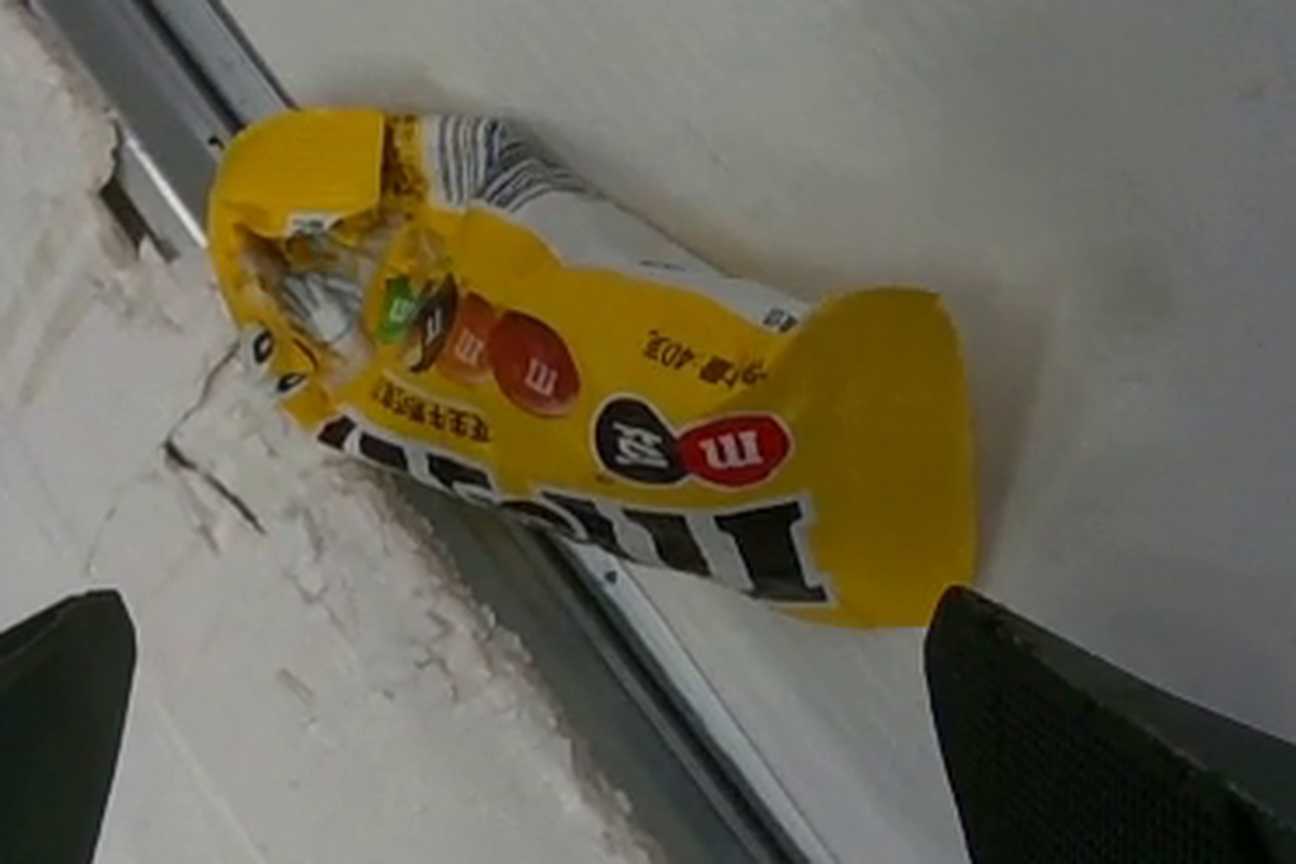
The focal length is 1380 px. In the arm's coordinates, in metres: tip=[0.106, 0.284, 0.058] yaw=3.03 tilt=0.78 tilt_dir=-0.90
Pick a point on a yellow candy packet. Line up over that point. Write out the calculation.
Yellow candy packet: at (576, 409)
Going straight down, the gripper lands at: (617, 528)
Error right in the image ≈ -0.003 m
Error up in the image ≈ 0.016 m
Image right, in the arm's axes = (cos(yaw), sin(yaw)) = (cos(3.03), sin(3.03)) = (-0.994, 0.111)
Image up, in the arm's axes = (-sin(yaw), cos(yaw)) = (-0.111, -0.994)
Move = error right × image right + error up × image up = -0.003 × (-0.994, 0.111) + 0.016 × (-0.111, -0.994) = (0.001, -0.016) m
Goal = tip + move = (0.106, 0.284) + (0.001, -0.016) = (0.107, 0.268) m
Length of the move = √(0.001² + (-0.016)²) = 0.016 m
Lined up before moving (within 0.02 m)? 0.016 < 0.02, so yes
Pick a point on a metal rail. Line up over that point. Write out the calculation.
Metal rail: at (715, 816)
Going straight down, the gripper lands at: (617, 528)
Error right in the image ≈ 0.000 m
Error up in the image ≈ -0.060 m
Image right, in the arm's axes = (cos(yaw), sin(yaw)) = (cos(3.03), sin(3.03)) = (-0.994, 0.111)
Image up, in the arm's axes = (-sin(yaw), cos(yaw)) = (-0.111, -0.994)
Move = error right × image right + error up × image up = 0.000 × (-0.994, 0.111) + (-0.060) × (-0.111, -0.994) = (0.007, 0.060) m
Goal = tip + move = (0.106, 0.284) + (0.007, 0.060) = (0.113, 0.344) m
Length of the move = √(0.007² + 0.060²) = 0.060 m
Lined up before moving (within 0.02 m)? 0.060 ≥ 0.02, so no
